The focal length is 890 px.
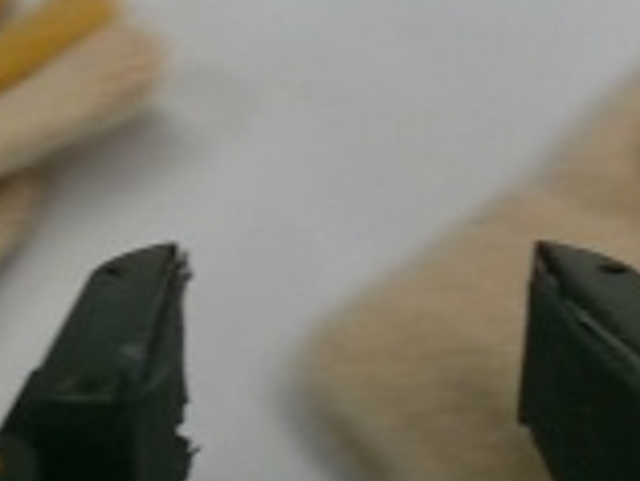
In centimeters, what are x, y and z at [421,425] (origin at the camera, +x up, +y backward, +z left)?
(-2.5, -11.8, -1.3)

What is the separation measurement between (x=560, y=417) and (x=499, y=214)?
0.055 metres

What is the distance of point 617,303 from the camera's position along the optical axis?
0.279 ft

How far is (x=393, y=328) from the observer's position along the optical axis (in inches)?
5.04

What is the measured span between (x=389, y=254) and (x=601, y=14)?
0.069 metres

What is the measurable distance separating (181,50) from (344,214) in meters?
0.055

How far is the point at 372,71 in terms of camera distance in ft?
0.585

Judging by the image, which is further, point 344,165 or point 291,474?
point 344,165

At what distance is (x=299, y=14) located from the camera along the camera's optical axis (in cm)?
18.8

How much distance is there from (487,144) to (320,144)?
0.102ft

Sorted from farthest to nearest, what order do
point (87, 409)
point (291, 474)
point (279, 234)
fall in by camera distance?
point (279, 234), point (291, 474), point (87, 409)

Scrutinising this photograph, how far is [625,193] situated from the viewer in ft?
0.452

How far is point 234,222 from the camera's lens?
0.531 ft

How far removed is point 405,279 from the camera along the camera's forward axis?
0.133 m

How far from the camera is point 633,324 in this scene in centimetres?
8.1

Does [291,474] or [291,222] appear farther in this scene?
[291,222]

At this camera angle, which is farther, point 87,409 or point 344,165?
point 344,165

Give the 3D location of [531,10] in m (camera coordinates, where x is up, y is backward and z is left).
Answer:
(0.046, -0.183, -0.043)

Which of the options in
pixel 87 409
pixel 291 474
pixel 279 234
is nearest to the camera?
pixel 87 409

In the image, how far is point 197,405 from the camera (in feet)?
0.469

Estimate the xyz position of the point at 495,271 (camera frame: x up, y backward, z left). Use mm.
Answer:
(-5, -131, -25)
